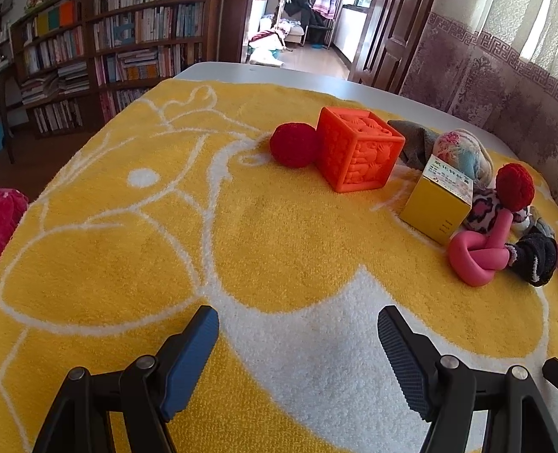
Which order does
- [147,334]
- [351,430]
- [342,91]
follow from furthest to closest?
[342,91] > [147,334] > [351,430]

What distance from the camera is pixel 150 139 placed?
0.743ft

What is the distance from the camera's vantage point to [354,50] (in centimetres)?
299.9

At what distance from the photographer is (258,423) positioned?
0.298 feet

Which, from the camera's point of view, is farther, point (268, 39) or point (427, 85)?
point (268, 39)

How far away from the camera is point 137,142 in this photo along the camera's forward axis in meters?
0.221

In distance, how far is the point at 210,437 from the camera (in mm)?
83

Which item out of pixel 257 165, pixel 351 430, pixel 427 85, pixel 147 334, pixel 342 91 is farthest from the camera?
pixel 427 85

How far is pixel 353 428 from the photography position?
0.091 meters

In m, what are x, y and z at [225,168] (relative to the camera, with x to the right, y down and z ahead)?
(-0.044, -0.047, 0.207)

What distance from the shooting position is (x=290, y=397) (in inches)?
3.98

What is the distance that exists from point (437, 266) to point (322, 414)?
13.2 cm

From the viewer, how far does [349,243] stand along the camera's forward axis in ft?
0.556

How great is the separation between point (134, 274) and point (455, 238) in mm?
217

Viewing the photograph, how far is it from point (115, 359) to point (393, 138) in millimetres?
229

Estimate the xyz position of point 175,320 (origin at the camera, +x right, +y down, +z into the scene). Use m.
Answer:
(-0.053, 0.047, 0.120)

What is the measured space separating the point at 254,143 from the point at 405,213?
0.147m

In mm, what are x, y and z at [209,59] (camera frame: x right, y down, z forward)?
(-405, -937, 1223)

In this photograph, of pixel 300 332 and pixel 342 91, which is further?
pixel 342 91

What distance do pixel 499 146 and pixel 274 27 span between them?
12.305ft

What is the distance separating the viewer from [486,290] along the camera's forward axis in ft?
0.502

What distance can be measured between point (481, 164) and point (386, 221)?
107 mm

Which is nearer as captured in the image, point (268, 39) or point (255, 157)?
point (255, 157)
